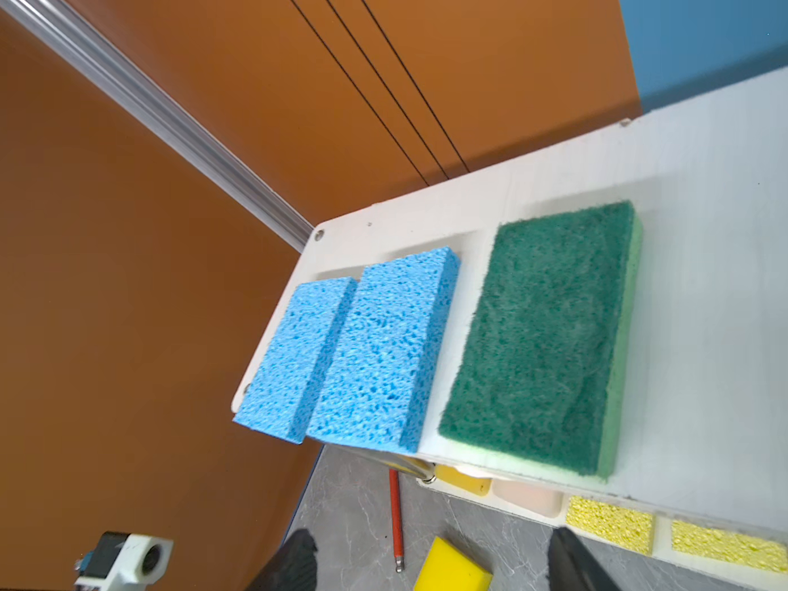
Q: With x increasing to the right across the image, is the x-coordinate of the dark green sponge seen at column 539, row 381 less than that of the blue sponge seen at column 373, row 400? Format: JSON
A: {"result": "no"}
Q: Approaching the dark green sponge seen at column 539, row 381 to sweep it apart from the blue sponge seen at column 373, row 400: come at it from the left or right, in camera terms? Format: JSON
A: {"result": "left"}
